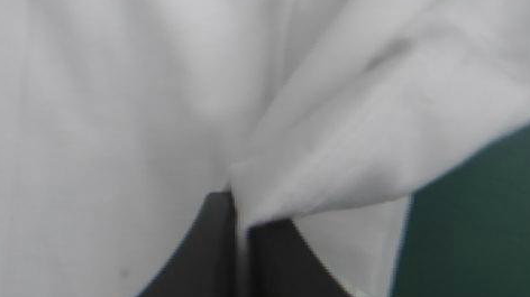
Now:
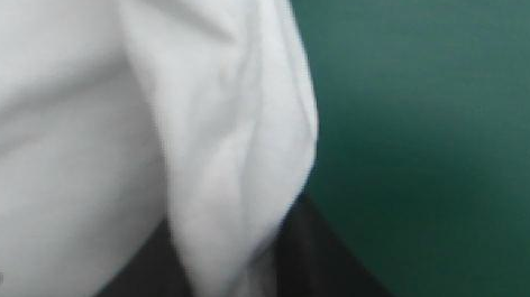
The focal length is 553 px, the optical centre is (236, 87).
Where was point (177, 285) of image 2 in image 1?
on the gripper
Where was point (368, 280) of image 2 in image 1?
on the gripper
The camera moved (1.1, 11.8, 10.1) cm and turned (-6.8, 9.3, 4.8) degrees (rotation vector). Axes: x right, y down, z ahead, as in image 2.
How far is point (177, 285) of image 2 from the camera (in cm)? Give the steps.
Same point in image 1: it moves with the camera, so can't triangulate
Depth by eye: about 8.2 cm
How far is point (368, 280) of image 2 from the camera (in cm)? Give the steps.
Same point in image 1: it moves with the camera, so can't triangulate
Depth by eye: about 8.5 cm
